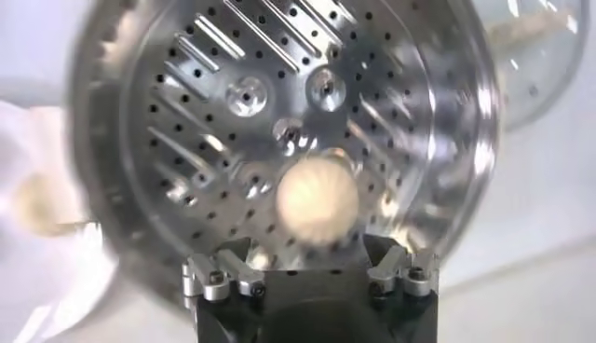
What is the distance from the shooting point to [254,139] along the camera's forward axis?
0.27 meters

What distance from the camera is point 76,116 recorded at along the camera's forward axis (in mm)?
183

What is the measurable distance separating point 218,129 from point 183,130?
0.093ft

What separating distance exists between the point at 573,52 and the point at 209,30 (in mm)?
567

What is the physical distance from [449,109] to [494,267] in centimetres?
41.6

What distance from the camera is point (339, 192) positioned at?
0.25m

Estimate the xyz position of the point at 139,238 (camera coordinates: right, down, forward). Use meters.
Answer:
(-0.122, 0.046, 0.232)

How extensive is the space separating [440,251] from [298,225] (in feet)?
0.38

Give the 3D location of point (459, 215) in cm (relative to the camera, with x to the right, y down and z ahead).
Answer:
(12.8, 3.1, 24.5)

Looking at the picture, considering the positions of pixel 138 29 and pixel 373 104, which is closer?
pixel 138 29

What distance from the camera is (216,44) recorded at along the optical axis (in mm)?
249

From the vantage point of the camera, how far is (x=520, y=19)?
0.39m

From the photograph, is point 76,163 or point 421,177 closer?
point 76,163

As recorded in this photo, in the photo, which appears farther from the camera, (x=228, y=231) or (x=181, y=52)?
(x=228, y=231)

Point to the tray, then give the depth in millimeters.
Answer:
[214, 102], 257 millimeters

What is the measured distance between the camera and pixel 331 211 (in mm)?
246

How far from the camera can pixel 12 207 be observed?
0.38 metres

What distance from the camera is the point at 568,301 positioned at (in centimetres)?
59.3
